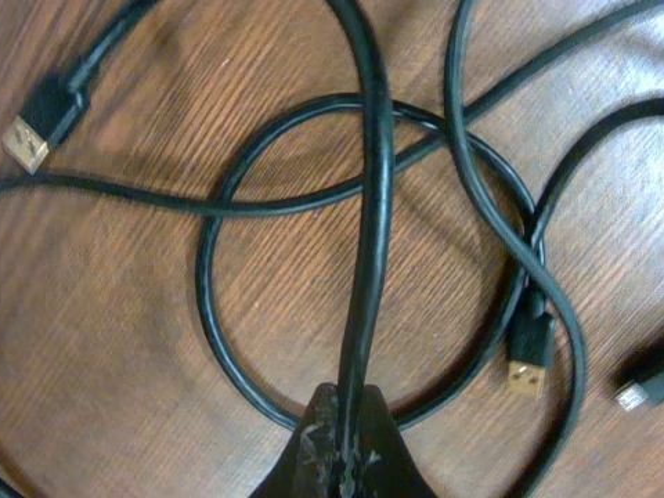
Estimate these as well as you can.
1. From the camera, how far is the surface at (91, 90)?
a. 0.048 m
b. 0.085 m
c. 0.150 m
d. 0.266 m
c
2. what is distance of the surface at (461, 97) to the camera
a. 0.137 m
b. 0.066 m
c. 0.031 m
a
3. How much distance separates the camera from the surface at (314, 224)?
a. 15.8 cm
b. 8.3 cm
a
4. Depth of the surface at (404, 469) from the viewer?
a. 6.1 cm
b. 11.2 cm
a
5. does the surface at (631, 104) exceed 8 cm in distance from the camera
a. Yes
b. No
a
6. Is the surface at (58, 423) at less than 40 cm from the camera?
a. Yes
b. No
a
